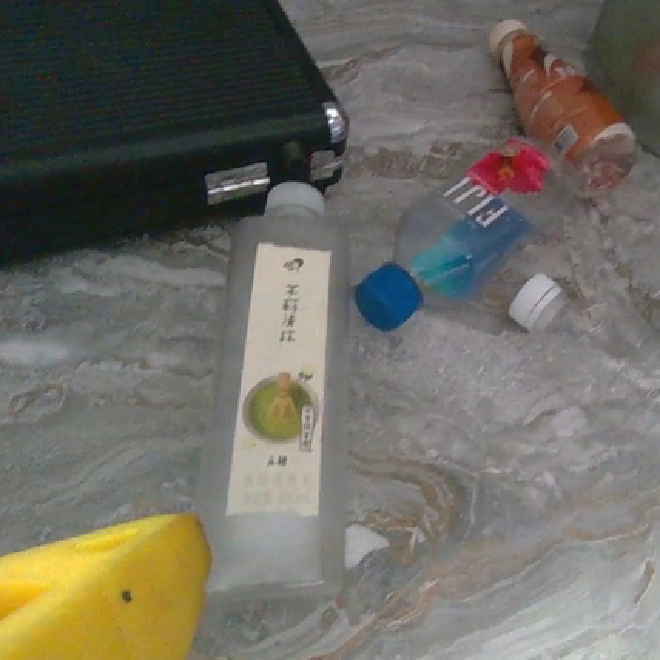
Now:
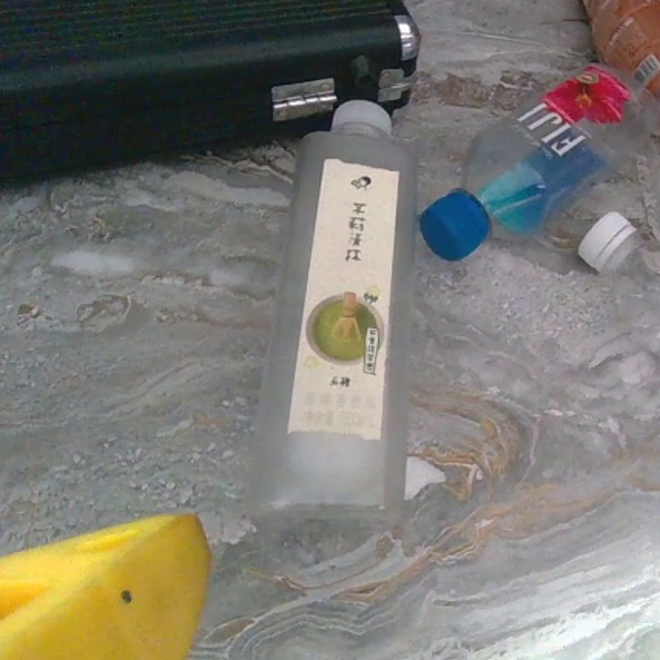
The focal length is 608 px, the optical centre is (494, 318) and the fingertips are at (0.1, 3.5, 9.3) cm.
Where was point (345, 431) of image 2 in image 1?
[283, 509]
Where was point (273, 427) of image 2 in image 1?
[212, 509]
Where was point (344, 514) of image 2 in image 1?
[285, 591]
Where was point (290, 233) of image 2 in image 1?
[226, 316]
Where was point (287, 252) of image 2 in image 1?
[223, 335]
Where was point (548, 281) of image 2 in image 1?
[482, 342]
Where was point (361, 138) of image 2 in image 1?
[293, 220]
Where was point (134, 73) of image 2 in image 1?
[71, 168]
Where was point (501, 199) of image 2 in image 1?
[431, 270]
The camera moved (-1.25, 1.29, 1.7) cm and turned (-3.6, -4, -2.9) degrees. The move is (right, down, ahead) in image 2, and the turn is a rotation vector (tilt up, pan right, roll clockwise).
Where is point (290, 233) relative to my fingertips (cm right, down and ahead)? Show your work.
Match in image 1: (226, 316)
Lens distortion: small
With the camera's turn undone = (226, 316) rotated by (3.6, 4, 2.9) degrees = (276, 266)
Shift in y = 266 − 233 = 33 px
Pixels from centre = 266 − 318 = -52 px
Depth = (focal length × move down − pixels from centre × move ahead) ÷ shift = (608 × 1.29 − (-52) × 1.7) ÷ 33 = (784.32 − (-88.4)) ÷ 33 = 872.72 ÷ 33 = 26.4 cm
Right of the camera = (x − centre x) × depth ÷ focal length = (290 − 494) × 26.4 ÷ 608 = -8.9 cm
Down from the camera = (y − centre y) × depth ÷ focal length = (233 − 318) × 26.4 ÷ 608 = -3.7 cm
From the fingertips = (right, down, depth) − fingertips = (-8.9, -3.7, 26.4) − (0.1, 3.5, 9.3) = (-9.0, -7.2, 17.1) cm
Would the fingertips close on that exact spot? no
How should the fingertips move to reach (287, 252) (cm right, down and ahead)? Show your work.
Match in image 1: (223, 335)
Lens distortion: small
With the camera's turn undone = (223, 335) rotated by (3.6, 4, 2.9) degrees = (273, 285)
Shift in y = 285 − 252 = 33 px
Pixels from centre = 285 − 318 = -33 px
Depth = (focal length × move down − pixels from centre × move ahead) ÷ shift = (608 × 1.29 − (-33) × 1.7) ÷ 33 = (784.32 − (-56.1)) ÷ 33 = 840.42 ÷ 33 = 25.5 cm
Right of the camera = (x − centre x) × depth ÷ focal length = (287 − 494) × 25.5 ÷ 608 = -8.7 cm
Down from the camera = (y − centre y) × depth ÷ focal length = (252 − 318) × 25.5 ÷ 608 = -2.8 cm
From the fingertips = (right, down, depth) − fingertips = (-8.7, -2.8, 25.5) − (0.1, 3.5, 9.3) = (-8.8, -6.3, 16.2) cm
Would the fingertips close on that exact spot? no
